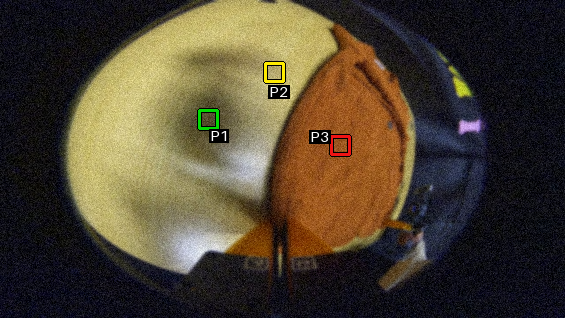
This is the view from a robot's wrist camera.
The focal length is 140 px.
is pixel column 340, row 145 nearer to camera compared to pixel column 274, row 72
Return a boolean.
False
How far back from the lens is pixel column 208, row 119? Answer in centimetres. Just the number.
9.8
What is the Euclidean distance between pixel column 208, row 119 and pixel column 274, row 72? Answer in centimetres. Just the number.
8.7
